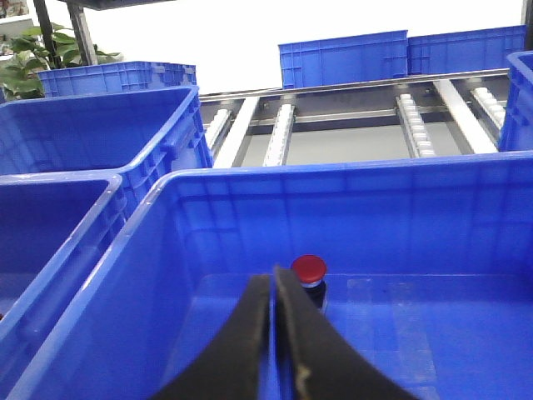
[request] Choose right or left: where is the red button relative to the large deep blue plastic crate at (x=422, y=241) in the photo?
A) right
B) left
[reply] B
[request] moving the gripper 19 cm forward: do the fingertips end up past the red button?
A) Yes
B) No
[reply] B
